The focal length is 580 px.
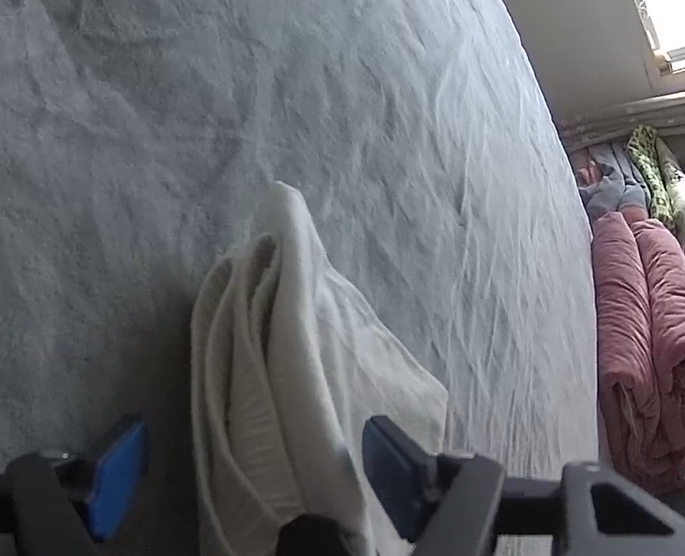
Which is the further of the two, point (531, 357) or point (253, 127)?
point (531, 357)

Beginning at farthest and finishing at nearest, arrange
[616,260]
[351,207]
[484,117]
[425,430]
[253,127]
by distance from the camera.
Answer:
1. [616,260]
2. [484,117]
3. [351,207]
4. [425,430]
5. [253,127]

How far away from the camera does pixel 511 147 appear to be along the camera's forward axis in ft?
2.686

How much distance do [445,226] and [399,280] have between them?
11.6cm

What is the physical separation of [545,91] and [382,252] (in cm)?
240.3

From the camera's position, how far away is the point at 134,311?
175 mm

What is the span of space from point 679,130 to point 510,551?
2.368 m

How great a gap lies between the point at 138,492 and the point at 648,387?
1.263m

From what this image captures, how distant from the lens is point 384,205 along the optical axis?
362 millimetres

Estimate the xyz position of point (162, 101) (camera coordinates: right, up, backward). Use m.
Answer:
(-0.067, 0.068, -0.207)

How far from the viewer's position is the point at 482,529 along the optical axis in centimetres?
7.6

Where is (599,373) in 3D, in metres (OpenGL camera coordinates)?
(0.566, -0.201, -1.172)

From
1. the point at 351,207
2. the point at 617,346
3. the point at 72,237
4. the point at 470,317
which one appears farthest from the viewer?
the point at 617,346

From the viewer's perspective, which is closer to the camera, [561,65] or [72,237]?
[72,237]

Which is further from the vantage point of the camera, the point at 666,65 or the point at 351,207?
the point at 666,65

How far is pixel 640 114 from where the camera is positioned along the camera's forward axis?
2.213 meters

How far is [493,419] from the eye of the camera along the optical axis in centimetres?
47.3

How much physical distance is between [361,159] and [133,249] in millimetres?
198

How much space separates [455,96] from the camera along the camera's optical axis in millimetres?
586

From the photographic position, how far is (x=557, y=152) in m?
1.378

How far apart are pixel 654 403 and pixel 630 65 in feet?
5.628

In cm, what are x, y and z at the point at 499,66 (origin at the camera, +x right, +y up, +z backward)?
(28.5, 36.9, -95.6)

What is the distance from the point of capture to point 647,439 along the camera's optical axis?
4.048ft
